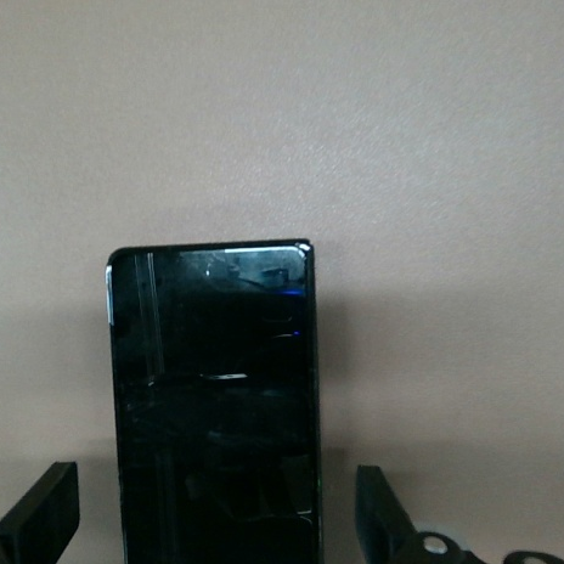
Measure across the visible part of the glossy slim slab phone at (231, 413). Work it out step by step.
True size: about 6.7 cm
Edges: (116, 418), (318, 411)
Apparent size = sqrt((318 - 116)^2 + (418 - 411)^2) = 202 px
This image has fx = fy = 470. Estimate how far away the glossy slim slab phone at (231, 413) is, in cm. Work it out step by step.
Depth = focal length * true size / apparent size = 470 * 6.7 / 202 = 15.6 cm
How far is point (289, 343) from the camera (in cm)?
14.8
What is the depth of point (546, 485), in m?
0.160
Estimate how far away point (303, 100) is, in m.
0.158
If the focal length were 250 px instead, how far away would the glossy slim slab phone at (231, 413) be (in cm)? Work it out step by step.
Depth = focal length * true size / apparent size = 250 * 6.7 / 202 = 8.3 cm
